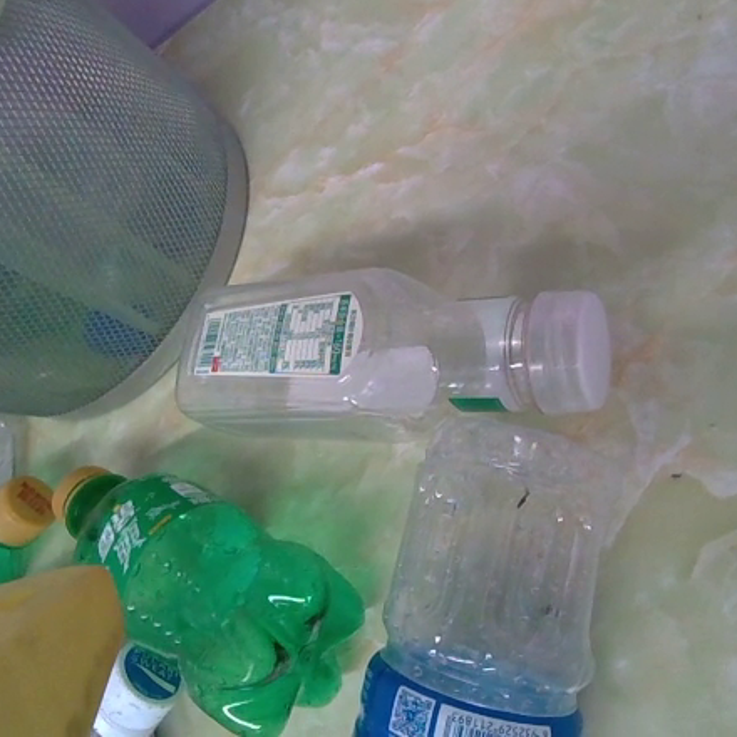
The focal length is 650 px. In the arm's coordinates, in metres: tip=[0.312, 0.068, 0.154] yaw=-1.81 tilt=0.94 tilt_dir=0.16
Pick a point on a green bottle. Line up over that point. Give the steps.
Green bottle: at (216, 593)
Going straight down, the gripper lands at: (652, 600)
Gap right in the image ≈ -0.129 m
Gap up in the image ≈ 0.005 m
Image right, in the arm's axes = (cos(yaw), sin(yaw)) = (cos(-1.81), sin(-1.81)) = (-0.237, -0.972)
Image up, in the arm's axes = (-sin(yaw), cos(yaw)) = (0.972, -0.237)
Move = gap right × image right + gap up × image up = -0.129 × (-0.237, -0.972) + 0.005 × (0.972, -0.237) = (0.035, 0.124) m
Goal = tip + move = (0.312, 0.068) + (0.035, 0.124) = (0.347, 0.192) m
Length of the move = √(0.035² + 0.124²) = 0.129 m
Lined up before the move (within 0.02 m)? 0.129 ≥ 0.02, so no
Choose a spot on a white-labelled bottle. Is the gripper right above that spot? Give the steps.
White-labelled bottle: at (377, 360)
Going straight down, the gripper lands at: (652, 600)
Gap right in the image ≈ -0.067 m
Gap up in the image ≈ 0.076 m
Image right, in the arm's axes = (cos(yaw), sin(yaw)) = (cos(-1.81), sin(-1.81)) = (-0.237, -0.972)
Image up, in the arm's axes = (-sin(yaw), cos(yaw)) = (0.972, -0.237)
Move = gap right × image right + gap up × image up = -0.067 × (-0.237, -0.972) + 0.076 × (0.972, -0.237) = (0.090, 0.047) m
Goal = tip + move = (0.312, 0.068) + (0.090, 0.047) = (0.402, 0.115) m
Length of the move = √(0.090² + 0.047²) = 0.102 m
Lined up (within 0.02 m)? 0.102 ≥ 0.02, so no
